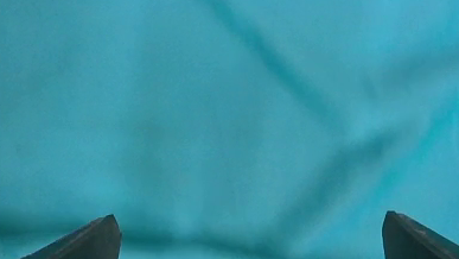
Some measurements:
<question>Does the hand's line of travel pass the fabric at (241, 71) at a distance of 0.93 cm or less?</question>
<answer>No</answer>
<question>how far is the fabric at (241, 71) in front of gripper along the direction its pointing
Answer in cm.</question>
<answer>Approximately 10.6 cm</answer>
